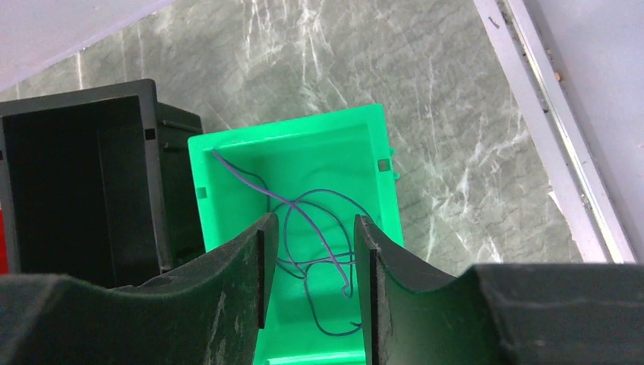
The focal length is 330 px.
(1) dist the green bin at 228,175 to the black bin at 77,191 (cm)?
Solution: 14.2
(2) Which sits further from the lens, the green bin at 228,175 or the black bin at 77,191?
Solution: black bin
(3) Give me the depth of the spot at 52,48. In cm, please.
Solution: 28.3
